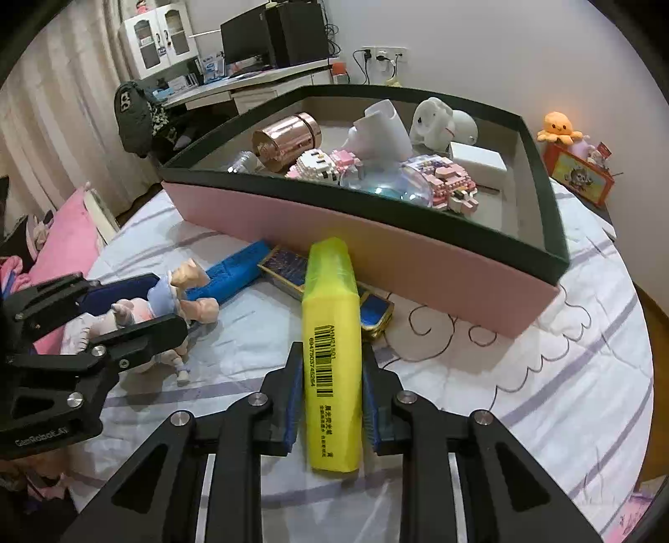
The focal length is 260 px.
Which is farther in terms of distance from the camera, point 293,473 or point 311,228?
point 311,228

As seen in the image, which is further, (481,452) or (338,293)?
(338,293)

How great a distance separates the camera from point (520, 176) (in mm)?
161

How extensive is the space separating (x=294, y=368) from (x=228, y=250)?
0.11 metres

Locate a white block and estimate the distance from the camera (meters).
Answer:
[479,161], 0.165 meters

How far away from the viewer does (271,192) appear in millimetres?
124

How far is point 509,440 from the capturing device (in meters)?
0.05

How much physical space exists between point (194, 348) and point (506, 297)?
0.16m

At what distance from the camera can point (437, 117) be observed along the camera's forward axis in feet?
0.60

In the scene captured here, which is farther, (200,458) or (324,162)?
(324,162)

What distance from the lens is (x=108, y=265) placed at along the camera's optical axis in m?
0.19

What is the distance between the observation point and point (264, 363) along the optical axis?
12.3 cm

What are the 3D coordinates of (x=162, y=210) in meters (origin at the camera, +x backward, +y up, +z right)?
(-0.226, 0.082, -0.179)

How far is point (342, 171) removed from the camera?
17.4cm

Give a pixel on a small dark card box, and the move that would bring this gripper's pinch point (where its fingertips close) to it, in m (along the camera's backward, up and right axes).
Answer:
[289, 265], offset (-0.013, 0.048, -0.024)

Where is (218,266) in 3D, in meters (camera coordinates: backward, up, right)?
(-0.148, 0.012, -0.068)

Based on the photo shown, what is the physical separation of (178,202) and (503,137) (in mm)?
327

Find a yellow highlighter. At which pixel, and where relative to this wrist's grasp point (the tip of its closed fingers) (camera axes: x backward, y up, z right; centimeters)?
(333,351), offset (3.3, 1.2, 0.0)

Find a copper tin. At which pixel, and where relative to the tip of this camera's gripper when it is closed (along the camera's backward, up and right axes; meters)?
[287, 140], offset (-0.067, 0.163, -0.038)

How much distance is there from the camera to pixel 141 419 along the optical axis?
0.343ft

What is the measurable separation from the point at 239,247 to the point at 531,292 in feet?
0.58
